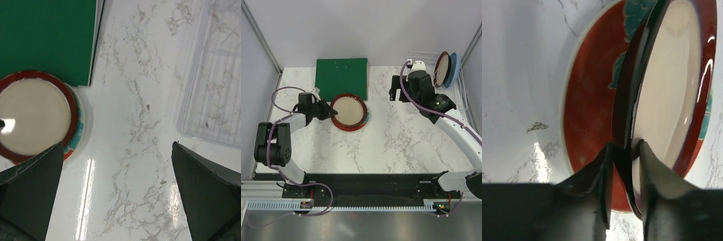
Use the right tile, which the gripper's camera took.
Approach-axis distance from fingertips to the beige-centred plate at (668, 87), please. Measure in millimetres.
61 millimetres.
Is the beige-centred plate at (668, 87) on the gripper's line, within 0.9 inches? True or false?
False.
